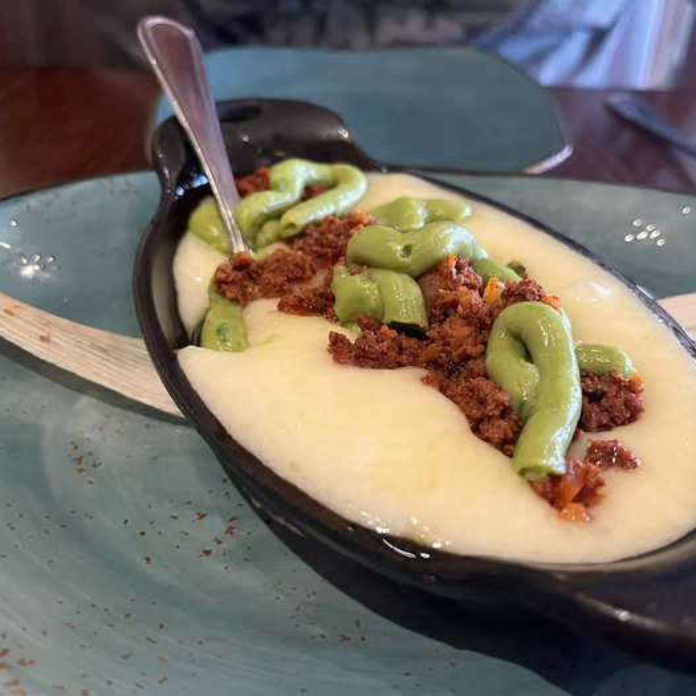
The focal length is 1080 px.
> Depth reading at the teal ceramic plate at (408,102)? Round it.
Around 18 inches.
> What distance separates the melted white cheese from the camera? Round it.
Around 9 inches.
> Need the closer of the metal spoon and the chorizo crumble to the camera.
The chorizo crumble.
